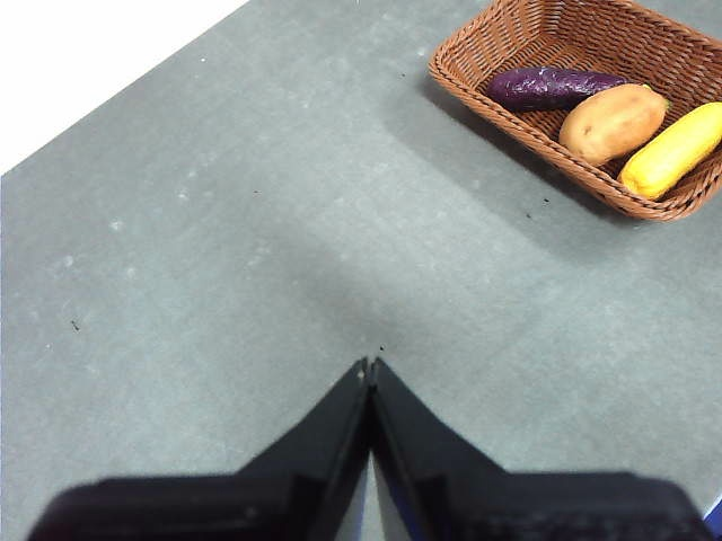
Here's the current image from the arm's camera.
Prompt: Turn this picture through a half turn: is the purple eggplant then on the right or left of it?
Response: left

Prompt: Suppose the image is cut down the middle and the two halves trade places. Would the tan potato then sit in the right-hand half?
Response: no

